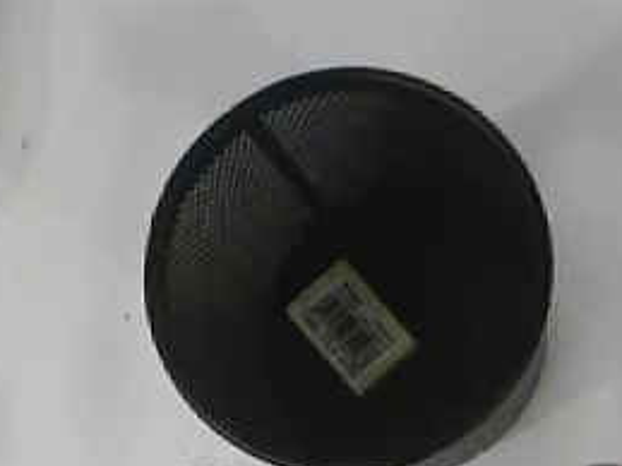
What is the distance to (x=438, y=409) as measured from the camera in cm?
31.8

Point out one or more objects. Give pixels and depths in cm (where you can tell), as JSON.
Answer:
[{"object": "small white barcoded block", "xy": [354, 330], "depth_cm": 32.6}, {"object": "black mesh pen holder", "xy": [351, 275]}]

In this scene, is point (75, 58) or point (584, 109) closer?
point (584, 109)

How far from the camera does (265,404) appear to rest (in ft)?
0.948

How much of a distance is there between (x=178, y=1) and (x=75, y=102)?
4.4 centimetres

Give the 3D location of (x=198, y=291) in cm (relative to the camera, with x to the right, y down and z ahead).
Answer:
(-2.5, 1.3, 26.9)

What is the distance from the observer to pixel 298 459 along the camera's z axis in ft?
0.761

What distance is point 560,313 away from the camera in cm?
32.6

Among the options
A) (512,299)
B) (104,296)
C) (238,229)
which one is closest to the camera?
(238,229)

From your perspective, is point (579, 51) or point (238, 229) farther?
point (579, 51)

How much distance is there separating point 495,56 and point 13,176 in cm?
15.0

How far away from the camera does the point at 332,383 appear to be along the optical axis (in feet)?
1.065

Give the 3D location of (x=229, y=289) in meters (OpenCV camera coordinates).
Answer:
(-0.020, 0.014, 0.294)

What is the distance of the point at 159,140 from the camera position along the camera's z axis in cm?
36.0

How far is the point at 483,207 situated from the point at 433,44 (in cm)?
6.4

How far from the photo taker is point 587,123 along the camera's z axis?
0.334 m

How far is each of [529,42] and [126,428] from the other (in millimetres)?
163

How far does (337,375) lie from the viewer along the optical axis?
1.066 ft
